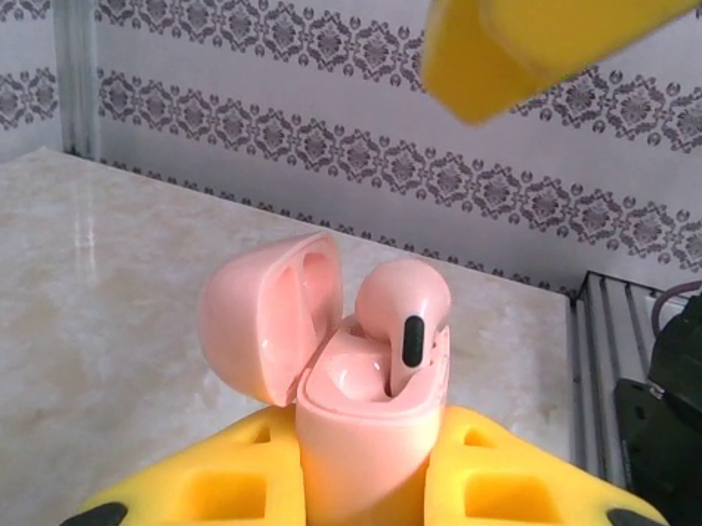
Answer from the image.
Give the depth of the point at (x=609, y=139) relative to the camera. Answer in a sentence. The camera sees the point at (x=609, y=139) at a depth of 25.0 inches.
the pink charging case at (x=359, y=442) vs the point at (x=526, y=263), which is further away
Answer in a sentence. Of the pink charging case at (x=359, y=442) and the point at (x=526, y=263), the one with the larger depth is the point at (x=526, y=263).
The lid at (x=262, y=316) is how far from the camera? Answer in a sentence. The distance between the lens and the lid at (x=262, y=316) is 3.1 inches.
